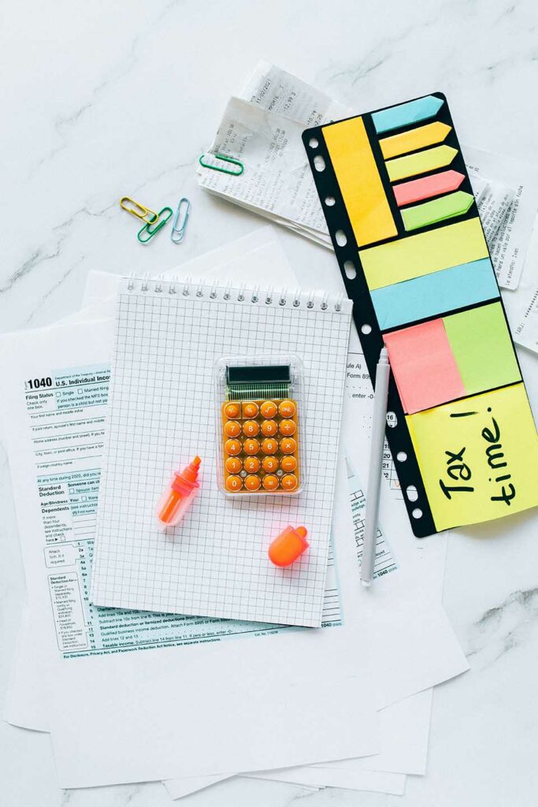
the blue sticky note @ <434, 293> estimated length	7.9 cm
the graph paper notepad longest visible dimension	20.9 cm
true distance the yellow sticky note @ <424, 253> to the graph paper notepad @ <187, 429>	18.9 cm
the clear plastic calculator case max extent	8.8 cm
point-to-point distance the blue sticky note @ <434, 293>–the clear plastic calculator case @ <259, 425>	14.1 cm
